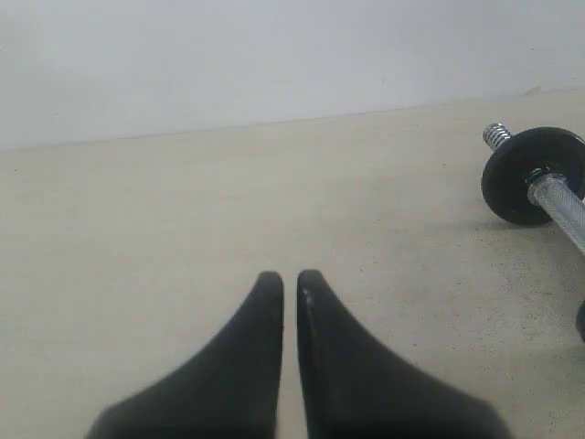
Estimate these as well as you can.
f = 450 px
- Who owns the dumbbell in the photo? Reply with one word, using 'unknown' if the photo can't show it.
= Unknown
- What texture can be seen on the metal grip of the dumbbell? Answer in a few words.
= A rough, knurled texture
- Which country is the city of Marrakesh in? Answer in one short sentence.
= Marrakesh is in Morocco.
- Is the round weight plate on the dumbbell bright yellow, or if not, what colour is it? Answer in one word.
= Black
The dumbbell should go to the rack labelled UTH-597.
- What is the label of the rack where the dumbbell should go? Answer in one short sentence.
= The dumbbell should go to the rack labelled UTH-597.
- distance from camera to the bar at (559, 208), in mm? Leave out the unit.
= 356
